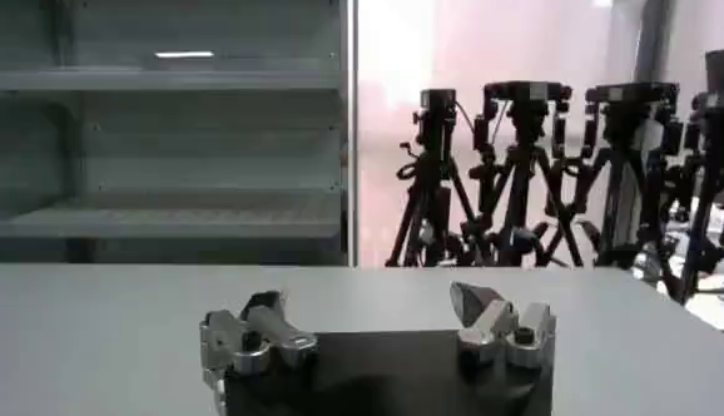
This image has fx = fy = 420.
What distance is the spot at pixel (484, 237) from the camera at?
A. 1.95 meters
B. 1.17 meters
B
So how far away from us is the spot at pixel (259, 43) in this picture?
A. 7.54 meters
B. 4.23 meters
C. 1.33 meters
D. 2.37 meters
C
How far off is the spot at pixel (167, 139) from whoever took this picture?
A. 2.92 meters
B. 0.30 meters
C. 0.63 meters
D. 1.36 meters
D
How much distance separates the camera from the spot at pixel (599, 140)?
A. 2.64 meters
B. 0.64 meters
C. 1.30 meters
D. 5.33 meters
C
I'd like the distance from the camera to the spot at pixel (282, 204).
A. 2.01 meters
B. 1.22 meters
B
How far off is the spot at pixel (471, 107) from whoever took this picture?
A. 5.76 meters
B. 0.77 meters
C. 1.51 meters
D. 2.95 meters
C
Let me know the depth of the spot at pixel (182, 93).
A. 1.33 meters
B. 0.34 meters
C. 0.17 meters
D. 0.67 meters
A
